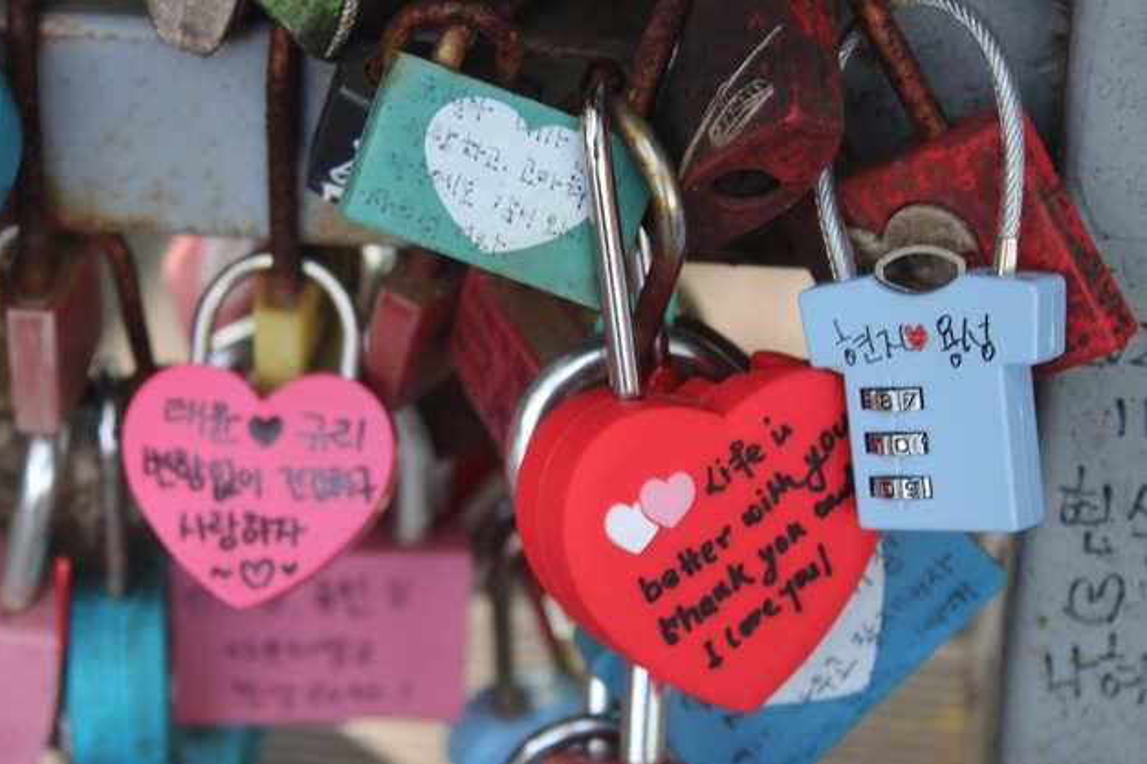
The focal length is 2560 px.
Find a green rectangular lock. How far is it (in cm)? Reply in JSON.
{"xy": [482, 178], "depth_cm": 39.0}
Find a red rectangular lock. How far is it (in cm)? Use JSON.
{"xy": [54, 341], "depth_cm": 44.1}
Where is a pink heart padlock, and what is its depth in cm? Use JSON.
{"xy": [257, 460], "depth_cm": 43.9}
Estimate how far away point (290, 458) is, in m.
0.438
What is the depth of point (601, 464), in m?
0.389
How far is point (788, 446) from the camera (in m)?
0.398
